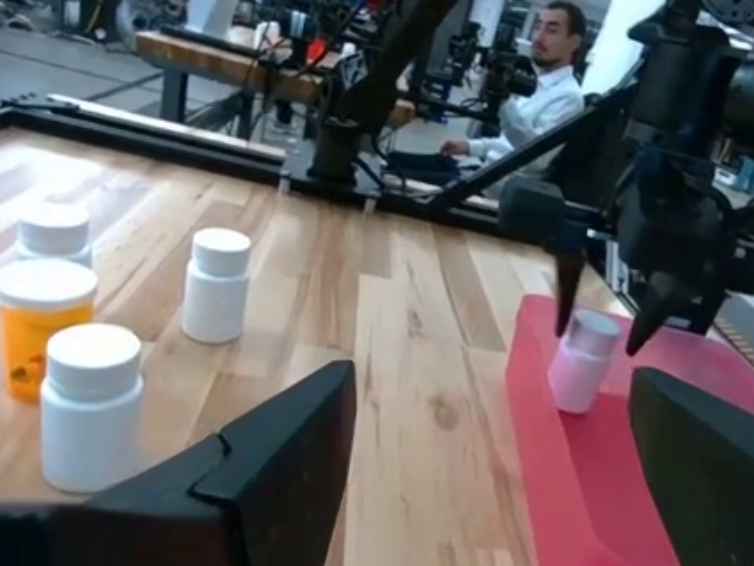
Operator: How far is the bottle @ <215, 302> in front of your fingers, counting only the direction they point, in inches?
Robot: 10.4 inches
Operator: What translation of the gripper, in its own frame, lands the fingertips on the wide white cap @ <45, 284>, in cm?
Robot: 21.7 centimetres left, 3.9 centimetres down and 17.8 centimetres forward
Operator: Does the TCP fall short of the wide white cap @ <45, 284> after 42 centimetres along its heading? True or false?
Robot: false
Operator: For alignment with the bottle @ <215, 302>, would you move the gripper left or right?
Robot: left
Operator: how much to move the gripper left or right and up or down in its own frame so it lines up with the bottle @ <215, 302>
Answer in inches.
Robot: 6.6 inches left and 3.2 inches down
